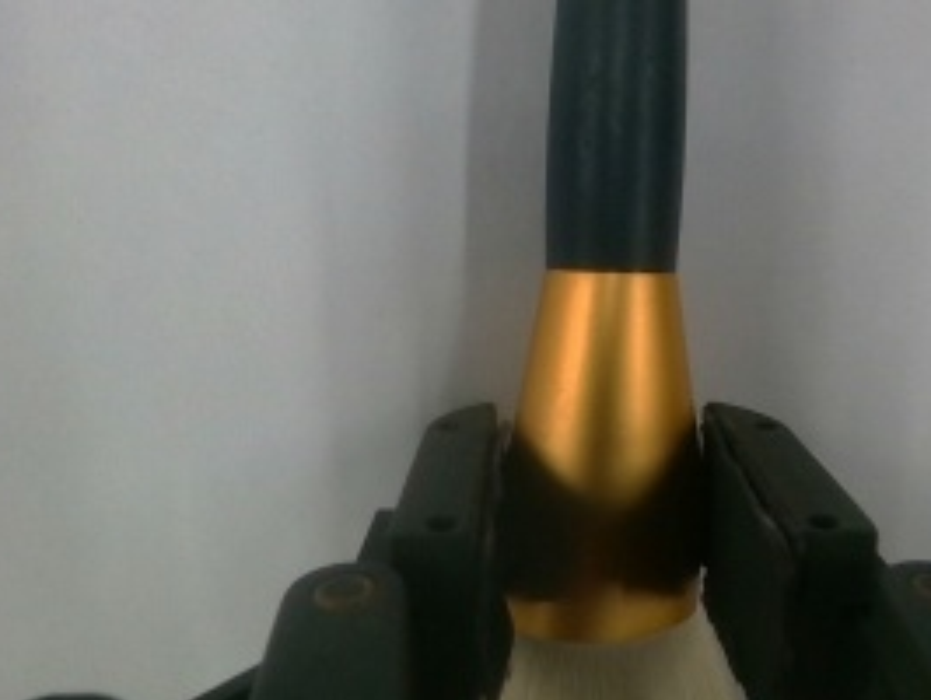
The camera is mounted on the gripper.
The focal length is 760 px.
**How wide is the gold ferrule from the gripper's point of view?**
About 0.022 m.

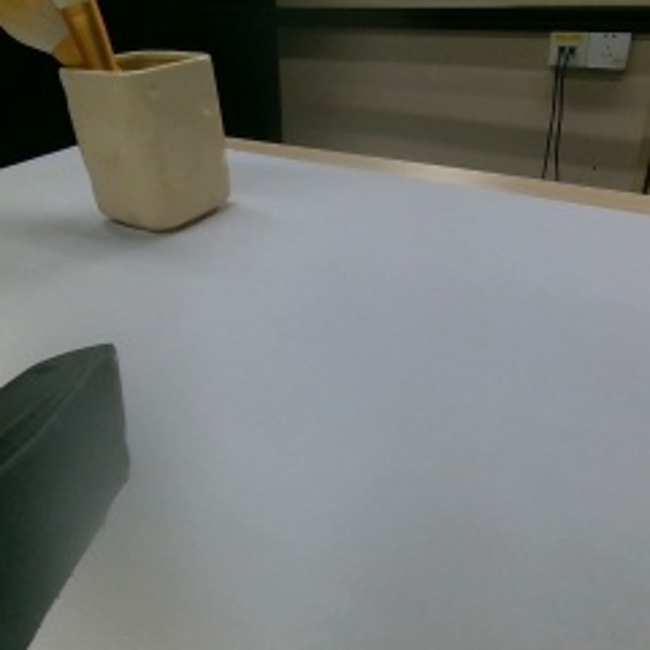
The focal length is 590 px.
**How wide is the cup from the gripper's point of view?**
About 0.095 m.

